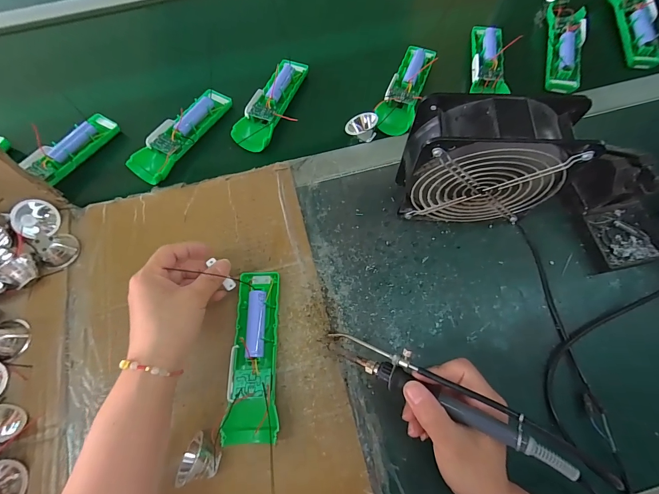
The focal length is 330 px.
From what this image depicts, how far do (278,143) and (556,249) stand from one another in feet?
2.214

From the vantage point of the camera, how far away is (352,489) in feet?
0.984

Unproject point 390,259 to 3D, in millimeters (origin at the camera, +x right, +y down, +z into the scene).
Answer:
(70, 14, 379)

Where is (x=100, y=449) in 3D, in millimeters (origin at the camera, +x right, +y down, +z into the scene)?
(-152, 135, 221)

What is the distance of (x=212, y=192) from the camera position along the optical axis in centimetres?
40.2

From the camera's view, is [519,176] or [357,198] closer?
[519,176]

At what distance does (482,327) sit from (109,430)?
1.105ft

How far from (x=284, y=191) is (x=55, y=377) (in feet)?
0.996

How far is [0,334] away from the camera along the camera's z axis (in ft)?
1.069

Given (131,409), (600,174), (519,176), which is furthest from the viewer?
(600,174)

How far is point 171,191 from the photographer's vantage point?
402mm

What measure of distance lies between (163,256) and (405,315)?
0.250 metres

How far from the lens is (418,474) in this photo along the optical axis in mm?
308

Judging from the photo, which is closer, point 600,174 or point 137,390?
point 137,390

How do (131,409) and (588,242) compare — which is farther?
(588,242)

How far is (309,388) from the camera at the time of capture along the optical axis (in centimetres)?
33.0

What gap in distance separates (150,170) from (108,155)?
0.342ft

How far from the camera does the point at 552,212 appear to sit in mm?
373

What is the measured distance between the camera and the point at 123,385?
239mm

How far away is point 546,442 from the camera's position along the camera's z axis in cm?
23.1

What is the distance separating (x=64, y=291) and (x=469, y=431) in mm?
419

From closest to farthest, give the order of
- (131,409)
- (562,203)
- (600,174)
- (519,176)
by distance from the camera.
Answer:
(131,409) → (519,176) → (600,174) → (562,203)

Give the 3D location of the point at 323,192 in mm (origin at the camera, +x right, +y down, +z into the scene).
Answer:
(-7, -68, 409)
